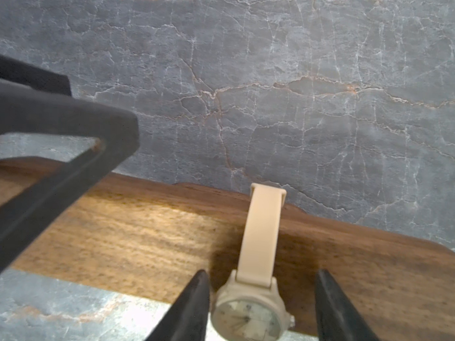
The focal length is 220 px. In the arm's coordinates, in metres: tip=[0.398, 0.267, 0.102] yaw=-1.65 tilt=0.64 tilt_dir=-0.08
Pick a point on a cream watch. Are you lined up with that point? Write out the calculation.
Cream watch: at (247, 315)
Going straight down, the gripper lands at: (261, 285)
Error right in the picture ~ -0.006 m
Error up in the picture ~ -0.005 m
Picture right, in the arm's axes = (cos(yaw), sin(yaw)) = (cos(-1.65), sin(-1.65)) = (-0.079, -0.997)
Picture up, in the arm's axes = (-sin(yaw), cos(yaw)) = (0.997, -0.079)
Move = error right * picture right + error up * picture up = -0.006 * (-0.079, -0.997) + (-0.005) * (0.997, -0.079) = (-0.005, 0.006) m
New position = tip + move = (0.398, 0.267) + (-0.005, 0.006) = (0.393, 0.273) m
Length of the move = sqrt((-0.005)**2 + 0.006**2) = 0.008 m
Lined up (within 0.02 m)? 0.008 < 0.02, so yes
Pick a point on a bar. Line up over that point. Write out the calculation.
Bar: at (146, 236)
Going straight down, the gripper lands at: (261, 285)
Error right in the picture ~ -0.051 m
Error up in the picture ~ 0.019 m
Picture right, in the arm's axes = (cos(yaw), sin(yaw)) = (cos(-1.65), sin(-1.65)) = (-0.079, -0.997)
Picture up, in the arm's axes = (-sin(yaw), cos(yaw)) = (0.997, -0.079)
Move = error right * picture right + error up * picture up = -0.051 * (-0.079, -0.997) + 0.019 * (0.997, -0.079) = (0.023, 0.049) m
New position = tip + move = (0.398, 0.267) + (0.023, 0.049) = (0.421, 0.316) m
Length of the move = sqrt(0.023**2 + 0.049**2) = 0.054 m
Lined up before moving (within 0.02 m)? 0.054 >= 0.02, so no
